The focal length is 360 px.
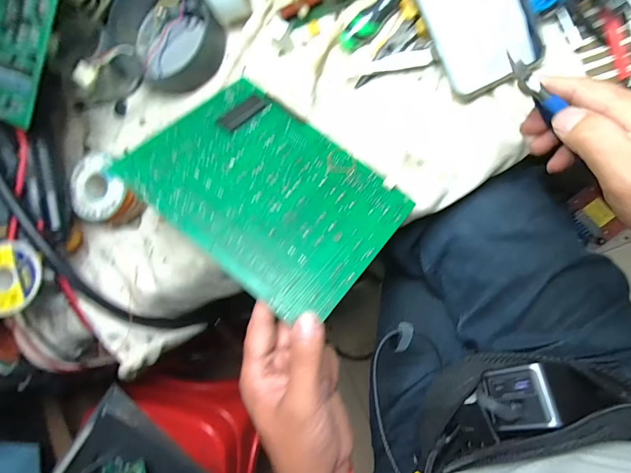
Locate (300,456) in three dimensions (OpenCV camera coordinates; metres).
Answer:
(-0.009, 0.144, 0.238)

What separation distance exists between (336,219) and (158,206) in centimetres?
14.5

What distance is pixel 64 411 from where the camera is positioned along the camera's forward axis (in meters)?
0.651

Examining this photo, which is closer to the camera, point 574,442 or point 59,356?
point 574,442

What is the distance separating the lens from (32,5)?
0.318m

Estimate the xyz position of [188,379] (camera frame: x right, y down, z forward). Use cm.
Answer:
(-22.5, 25.4, 66.0)

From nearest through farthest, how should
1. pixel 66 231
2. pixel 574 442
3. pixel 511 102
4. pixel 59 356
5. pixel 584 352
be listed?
pixel 574 442, pixel 511 102, pixel 584 352, pixel 66 231, pixel 59 356

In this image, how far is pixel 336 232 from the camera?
30.9 centimetres

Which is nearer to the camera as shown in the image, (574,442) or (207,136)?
(574,442)

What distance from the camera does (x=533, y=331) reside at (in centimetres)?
36.5

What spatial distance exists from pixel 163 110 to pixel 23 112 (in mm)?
122

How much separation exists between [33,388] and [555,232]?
639 mm

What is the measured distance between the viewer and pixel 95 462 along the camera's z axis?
524mm

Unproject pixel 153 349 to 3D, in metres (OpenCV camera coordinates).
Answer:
(-0.173, 0.121, 0.403)

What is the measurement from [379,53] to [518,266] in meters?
0.250

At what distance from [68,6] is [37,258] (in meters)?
0.269

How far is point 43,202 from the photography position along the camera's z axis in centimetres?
36.9

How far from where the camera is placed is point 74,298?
1.284 ft

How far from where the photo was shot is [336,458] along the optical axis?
0.859ft

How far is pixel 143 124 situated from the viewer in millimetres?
407

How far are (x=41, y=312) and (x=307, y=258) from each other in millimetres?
315

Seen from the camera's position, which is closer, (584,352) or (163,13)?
(584,352)

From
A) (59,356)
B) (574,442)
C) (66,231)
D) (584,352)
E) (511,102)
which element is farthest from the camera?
(59,356)
